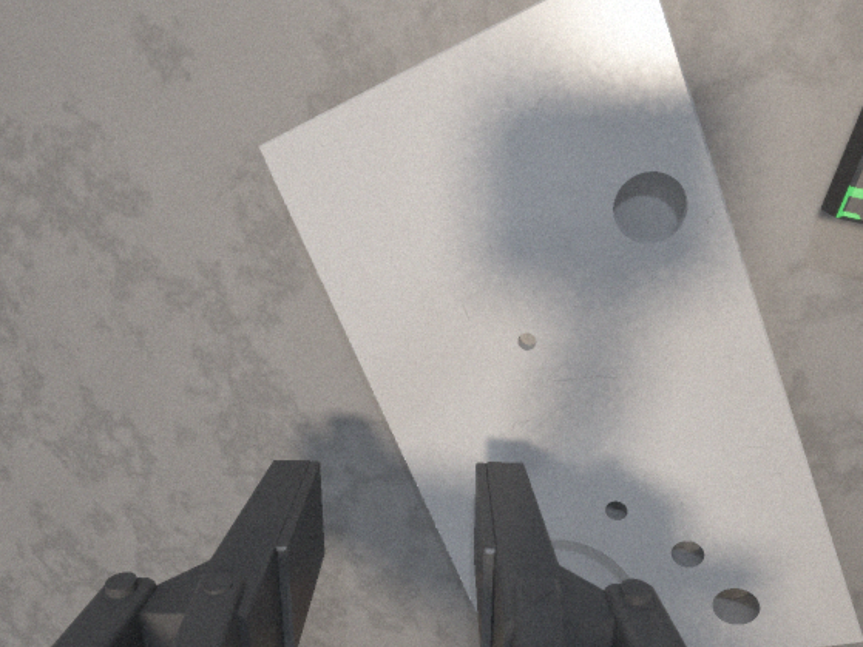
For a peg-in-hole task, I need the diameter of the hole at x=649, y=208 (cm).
1.5 cm
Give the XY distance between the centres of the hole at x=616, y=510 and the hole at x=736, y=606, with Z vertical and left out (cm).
3.8 cm
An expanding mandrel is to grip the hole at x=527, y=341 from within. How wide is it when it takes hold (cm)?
0.4 cm
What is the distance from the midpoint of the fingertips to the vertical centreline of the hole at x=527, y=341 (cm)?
4.2 cm
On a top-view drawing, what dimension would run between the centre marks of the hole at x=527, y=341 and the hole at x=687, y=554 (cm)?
6.6 cm
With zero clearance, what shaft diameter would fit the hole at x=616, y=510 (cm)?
0.5 cm
